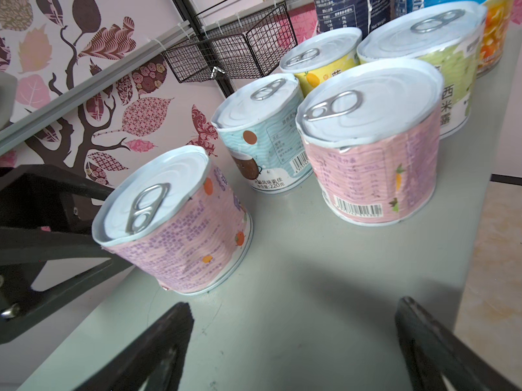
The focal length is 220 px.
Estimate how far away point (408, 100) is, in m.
0.103
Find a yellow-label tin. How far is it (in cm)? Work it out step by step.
Location: (324, 56)
Opposite edges: (294, 75), (361, 35)
Span in pixels = √((361 − 294)² + (75 − 35)²) = 78 px
Actual span ≈ 6.2 cm
Depth = focal length × actual span ÷ span in pixels = 220 × 6.2 ÷ 78 = 17.5 cm
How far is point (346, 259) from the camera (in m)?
0.127
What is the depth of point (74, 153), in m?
0.549
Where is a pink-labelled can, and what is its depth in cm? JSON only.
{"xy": [174, 222], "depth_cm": 11.3}
